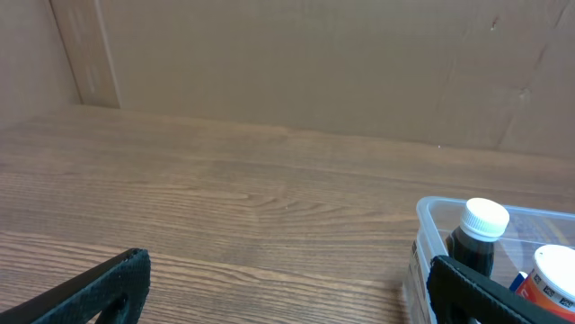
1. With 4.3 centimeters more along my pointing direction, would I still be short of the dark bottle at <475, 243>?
yes
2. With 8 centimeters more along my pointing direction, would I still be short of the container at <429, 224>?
yes
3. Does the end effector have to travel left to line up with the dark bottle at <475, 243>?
no
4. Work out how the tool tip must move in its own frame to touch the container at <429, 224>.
The fingertips will meet the container at <429, 224> after a gripper-frame move of 0.112 meters to the right, 0.073 meters down and 0.114 meters forward.
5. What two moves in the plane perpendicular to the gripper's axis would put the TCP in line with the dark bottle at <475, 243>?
It's 0.145 meters to the right and 0.082 meters down.
